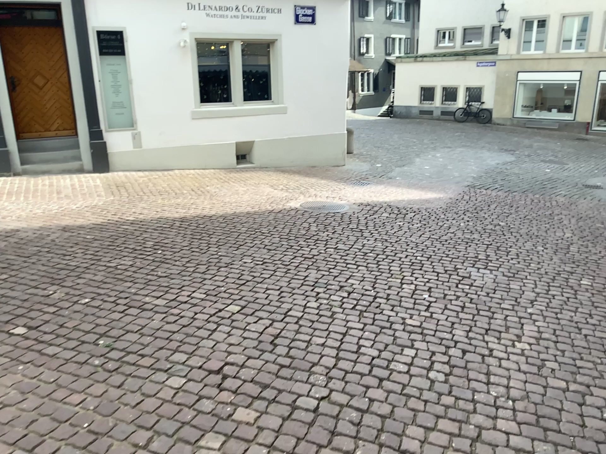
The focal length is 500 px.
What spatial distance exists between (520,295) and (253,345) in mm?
2375

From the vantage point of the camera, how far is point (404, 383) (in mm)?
2736

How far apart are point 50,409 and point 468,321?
8.81 feet

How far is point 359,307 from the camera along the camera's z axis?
12.2 feet

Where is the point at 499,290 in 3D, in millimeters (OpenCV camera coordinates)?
(1699, 537, 4234)

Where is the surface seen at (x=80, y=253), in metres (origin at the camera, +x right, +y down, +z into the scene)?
(-2.05, 0.24, 4.75)

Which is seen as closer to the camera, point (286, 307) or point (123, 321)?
point (123, 321)

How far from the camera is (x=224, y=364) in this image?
2838mm

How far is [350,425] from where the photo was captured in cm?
236

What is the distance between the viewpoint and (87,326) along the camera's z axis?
320 cm

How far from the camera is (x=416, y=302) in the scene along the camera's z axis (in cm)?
388

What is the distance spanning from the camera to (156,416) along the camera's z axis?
7.68 feet

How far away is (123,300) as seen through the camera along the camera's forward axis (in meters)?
3.66

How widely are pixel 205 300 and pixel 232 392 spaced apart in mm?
1252

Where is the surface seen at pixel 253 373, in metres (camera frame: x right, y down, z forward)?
(-0.25, 0.81, 2.76)

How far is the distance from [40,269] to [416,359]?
3.18m

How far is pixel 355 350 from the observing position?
3.08m

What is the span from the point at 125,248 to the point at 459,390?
348 centimetres

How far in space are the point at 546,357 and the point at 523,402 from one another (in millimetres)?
616
